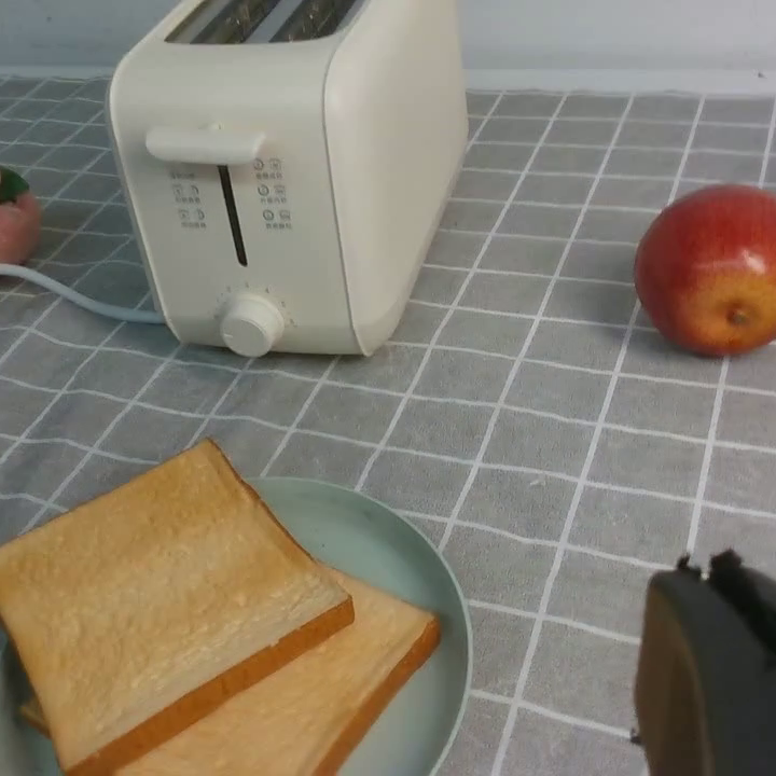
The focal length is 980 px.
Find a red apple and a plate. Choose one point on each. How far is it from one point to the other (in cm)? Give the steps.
Red apple: at (725, 267), depth ~ 44.4 cm
Plate: at (351, 531), depth ~ 42.9 cm
Difference in the image plane ~ 20.6 cm
Depth difference = 44.4 - 42.9 = 1.5 cm
Straight-line distance = sqrt(difference in the image plane**2 + depth difference**2) = sqrt(20.6**2 + 1.5**2) = 20.7 cm
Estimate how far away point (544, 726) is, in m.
0.355
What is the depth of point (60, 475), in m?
0.501
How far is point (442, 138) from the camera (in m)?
0.567
